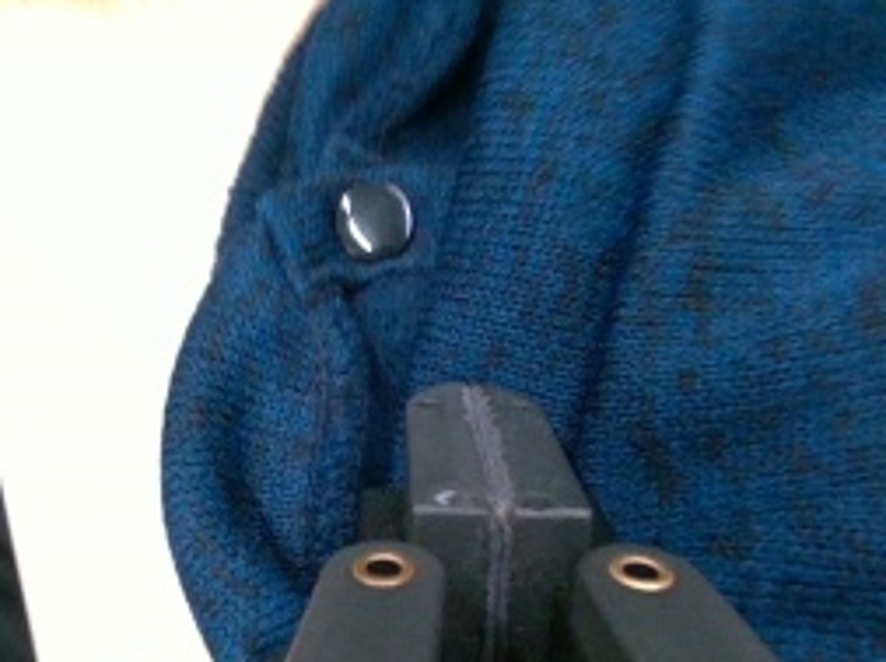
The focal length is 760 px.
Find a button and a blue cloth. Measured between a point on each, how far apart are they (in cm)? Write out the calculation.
Button: pixel (372, 211), depth ≈ 14.4 cm
Blue cloth: pixel (740, 257), depth ≈ 12.9 cm
Gap in the image plane ≈ 6.4 cm
Depth gap = 14.4 - 12.9 = 1.5 cm
Total distance = √(gap in the image plane² + depth gap²) = √(6.4² + 1.5²) = 6.6 cm
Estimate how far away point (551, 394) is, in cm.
12.0
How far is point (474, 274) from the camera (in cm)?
13.0
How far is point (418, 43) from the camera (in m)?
0.164
